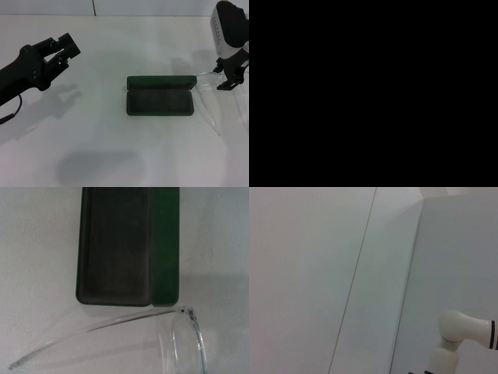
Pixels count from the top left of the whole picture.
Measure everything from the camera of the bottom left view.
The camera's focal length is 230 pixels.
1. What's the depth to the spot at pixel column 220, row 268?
around 22.5cm
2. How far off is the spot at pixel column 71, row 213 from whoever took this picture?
around 21.7cm
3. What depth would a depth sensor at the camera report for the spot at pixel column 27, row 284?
around 20.1cm
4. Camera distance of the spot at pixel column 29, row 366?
around 19.1cm
